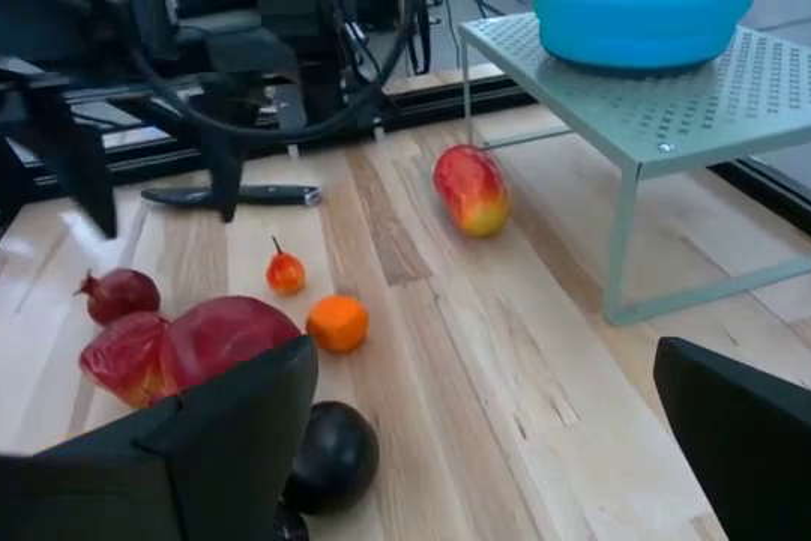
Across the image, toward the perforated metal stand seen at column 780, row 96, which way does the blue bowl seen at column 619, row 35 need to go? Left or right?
right

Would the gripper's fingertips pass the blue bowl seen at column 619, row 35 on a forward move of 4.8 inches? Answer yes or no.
No.

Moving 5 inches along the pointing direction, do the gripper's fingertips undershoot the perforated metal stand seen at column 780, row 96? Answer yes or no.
Yes.

